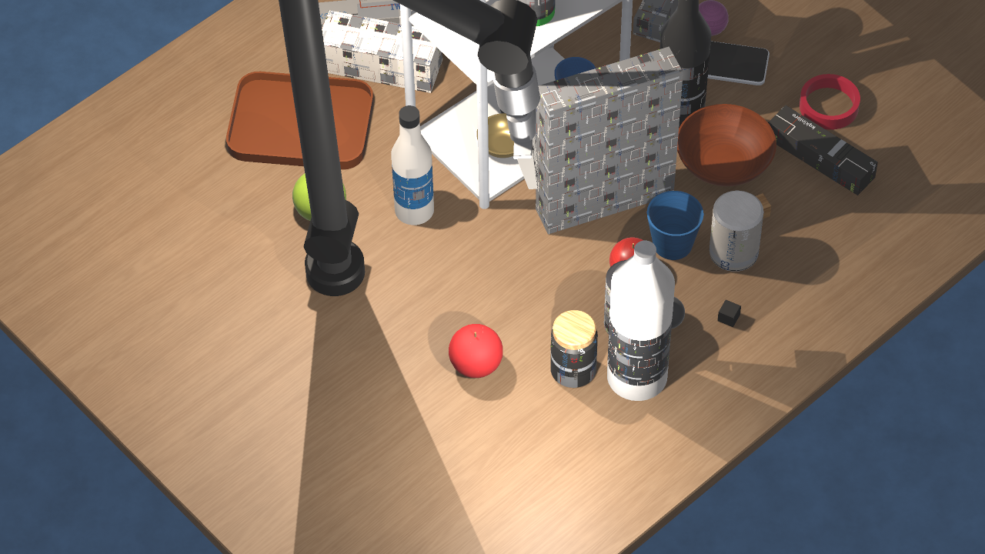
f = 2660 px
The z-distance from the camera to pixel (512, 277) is 3.97 m.
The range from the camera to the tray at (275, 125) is 4.14 m.
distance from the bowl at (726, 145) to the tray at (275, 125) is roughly 0.70 m
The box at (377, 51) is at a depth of 4.14 m.
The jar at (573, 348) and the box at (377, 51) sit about 0.65 m from each other.
